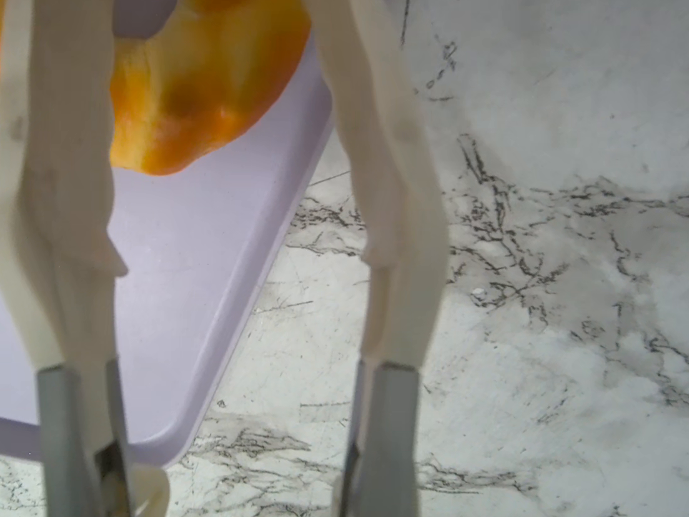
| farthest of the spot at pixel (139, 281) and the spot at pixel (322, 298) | spot at pixel (322, 298) |
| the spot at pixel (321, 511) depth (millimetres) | 249 |
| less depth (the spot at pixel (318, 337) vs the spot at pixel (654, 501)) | spot at pixel (318, 337) |
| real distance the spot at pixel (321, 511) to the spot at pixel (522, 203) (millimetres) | 188 |
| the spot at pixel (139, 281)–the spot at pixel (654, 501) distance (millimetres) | 331 |
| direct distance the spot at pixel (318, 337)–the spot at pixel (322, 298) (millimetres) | 19 |
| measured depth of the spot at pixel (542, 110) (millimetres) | 166 |
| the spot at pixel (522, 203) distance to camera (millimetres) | 182 |
